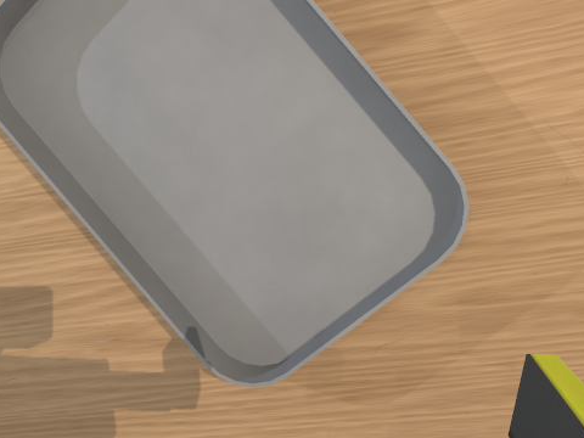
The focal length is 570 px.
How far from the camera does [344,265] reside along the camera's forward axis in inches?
14.53

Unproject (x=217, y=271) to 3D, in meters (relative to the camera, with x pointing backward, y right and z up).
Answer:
(-0.383, -0.050, -0.035)

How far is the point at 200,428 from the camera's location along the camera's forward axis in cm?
40.9

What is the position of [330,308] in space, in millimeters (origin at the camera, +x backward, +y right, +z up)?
(-375, 25, -58)

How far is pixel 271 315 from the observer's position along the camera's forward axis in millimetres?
382

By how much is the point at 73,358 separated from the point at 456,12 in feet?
1.136

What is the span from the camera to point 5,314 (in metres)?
0.417

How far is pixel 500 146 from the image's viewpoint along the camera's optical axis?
0.346 m

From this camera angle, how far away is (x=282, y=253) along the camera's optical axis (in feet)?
1.226

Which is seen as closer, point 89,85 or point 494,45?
point 494,45

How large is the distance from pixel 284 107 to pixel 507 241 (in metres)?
0.159

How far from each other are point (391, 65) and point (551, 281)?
16.3 centimetres

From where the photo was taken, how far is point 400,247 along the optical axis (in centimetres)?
36.2

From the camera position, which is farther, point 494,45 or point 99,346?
point 99,346

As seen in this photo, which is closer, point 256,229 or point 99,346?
point 256,229

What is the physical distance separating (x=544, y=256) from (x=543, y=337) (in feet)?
0.169

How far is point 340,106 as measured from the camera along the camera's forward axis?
352 millimetres
